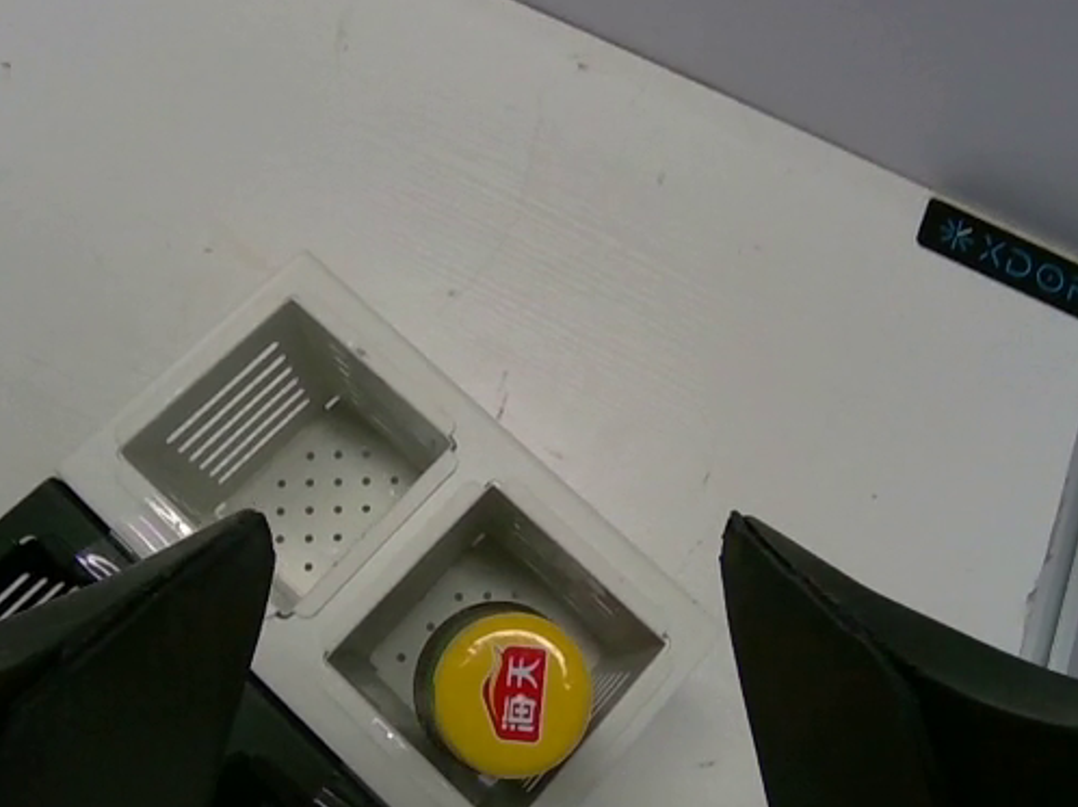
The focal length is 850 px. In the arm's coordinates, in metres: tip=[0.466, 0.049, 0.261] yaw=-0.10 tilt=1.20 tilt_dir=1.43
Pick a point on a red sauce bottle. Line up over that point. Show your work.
Red sauce bottle: at (505, 695)
Where the gripper would land: (466, 645)
Error right in the picture ≈ 0.005 m
Error up in the picture ≈ -0.027 m
Picture right, in the arm's axes = (cos(yaw), sin(yaw)) = (cos(-0.10), sin(-0.10)) = (0.995, -0.100)
Picture up, in the arm's axes = (-sin(yaw), cos(yaw)) = (0.100, 0.995)
Move = error right × picture right + error up × picture up = 0.005 × (0.995, -0.100) + (-0.027) × (0.100, 0.995) = (0.002, -0.027) m
Target = tip + move = (0.466, 0.049) + (0.002, -0.027) = (0.468, 0.022) m
Length of the move = √(0.002² + (-0.027)²) = 0.027 m
Lined up to begin with (within 0.02 m)? 0.027 ≥ 0.02, so no
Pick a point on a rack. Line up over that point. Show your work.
Rack: at (304, 308)
Where the gripper would land: (466, 645)
Error right in the picture ≈ -0.059 m
Error up in the picture ≈ 0.098 m
Picture right, in the arm's axes = (cos(yaw), sin(yaw)) = (cos(-0.10), sin(-0.10)) = (0.995, -0.100)
Picture up, in the arm's axes = (-sin(yaw), cos(yaw)) = (0.100, 0.995)
Move = error right × picture right + error up × picture up = -0.059 × (0.995, -0.100) + 0.098 × (0.100, 0.995) = (-0.049, 0.103) m
Target = tip + move = (0.466, 0.049) + (-0.049, 0.103) = (0.417, 0.152) m
Length of the move = √((-0.049)² + 0.103²) = 0.114 m
Lined up to begin with (within 0.02 m)? 0.114 ≥ 0.02, so no
